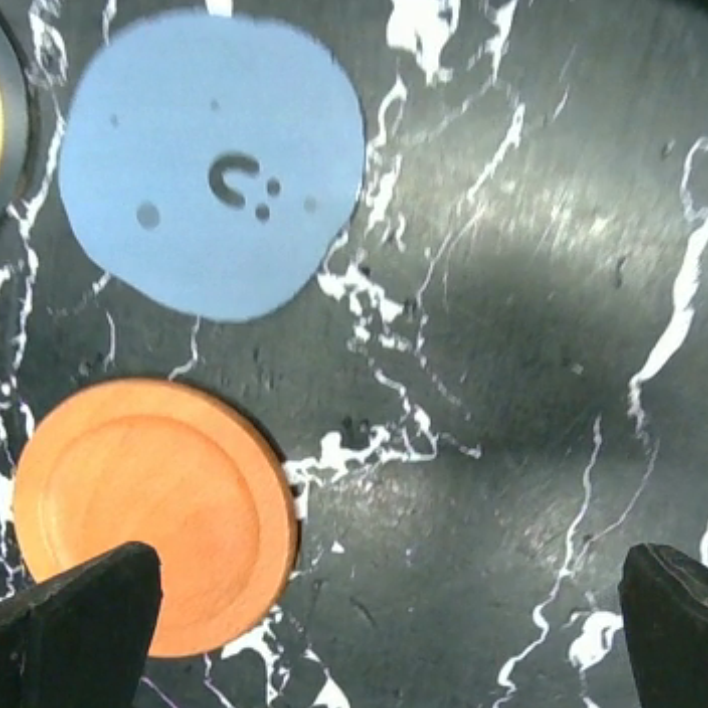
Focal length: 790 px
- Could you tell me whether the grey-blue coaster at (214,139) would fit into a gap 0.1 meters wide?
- yes
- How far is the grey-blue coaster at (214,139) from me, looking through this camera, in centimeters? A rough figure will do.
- About 22 centimeters.
